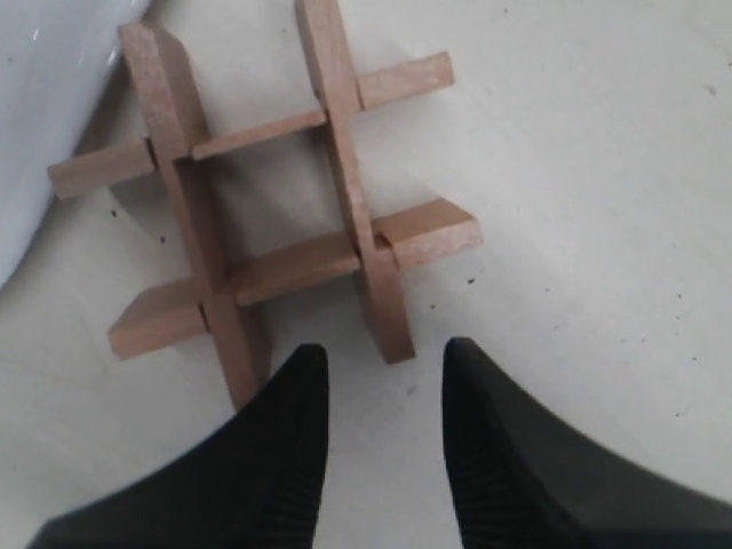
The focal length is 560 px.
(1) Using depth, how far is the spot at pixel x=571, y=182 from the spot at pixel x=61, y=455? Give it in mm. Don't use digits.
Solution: One hundred thirty-nine millimetres.
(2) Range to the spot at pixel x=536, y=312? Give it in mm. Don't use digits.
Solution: One hundred forty-four millimetres.
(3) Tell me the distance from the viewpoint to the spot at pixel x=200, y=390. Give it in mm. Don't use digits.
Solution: One hundred thirty-seven millimetres.
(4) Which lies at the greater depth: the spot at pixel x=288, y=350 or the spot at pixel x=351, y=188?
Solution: The spot at pixel x=288, y=350.
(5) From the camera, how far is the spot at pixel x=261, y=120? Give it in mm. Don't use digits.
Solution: One hundred twenty-seven millimetres.
